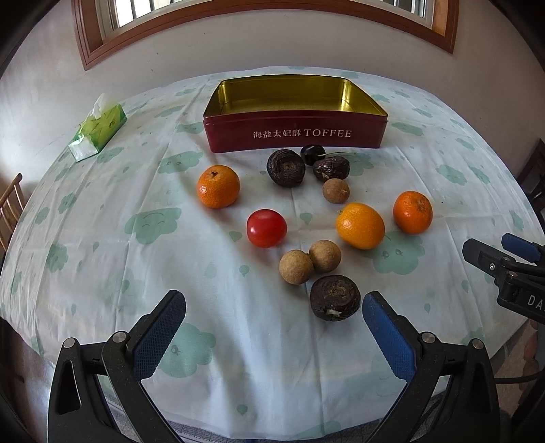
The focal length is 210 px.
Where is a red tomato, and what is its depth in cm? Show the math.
Location: (266, 227)
Edge pixels: (246, 228), (287, 228)
Apparent size = 287 − 246 = 41 px
Real size ≈ 3.1 cm
Depth = focal length × real size ÷ apparent size = 210 × 3.1 ÷ 41 = 15.9 cm
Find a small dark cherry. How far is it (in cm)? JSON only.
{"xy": [312, 154], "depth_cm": 21.0}
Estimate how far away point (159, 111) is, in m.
0.36
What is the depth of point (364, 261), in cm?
16.1
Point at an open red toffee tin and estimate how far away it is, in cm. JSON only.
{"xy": [295, 135], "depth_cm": 23.0}
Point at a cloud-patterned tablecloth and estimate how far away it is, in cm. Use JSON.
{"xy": [102, 239], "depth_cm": 17.9}
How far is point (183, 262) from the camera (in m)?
0.16
